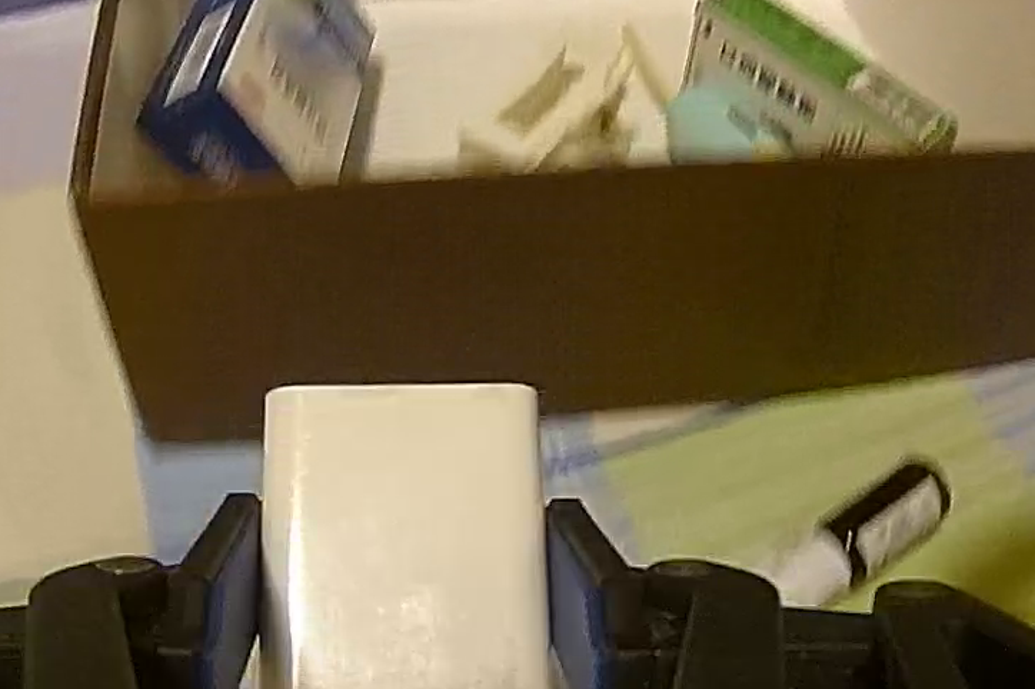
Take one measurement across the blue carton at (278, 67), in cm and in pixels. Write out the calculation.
Physical size ~ 7.8 cm
Opposite edges: (183, 21), (364, 109)
Size in the image = sqrt((364 - 183)**2 + (109 - 21)**2) = 201 px
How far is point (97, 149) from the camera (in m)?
0.28
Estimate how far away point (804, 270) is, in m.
0.31
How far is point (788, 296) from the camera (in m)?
0.31
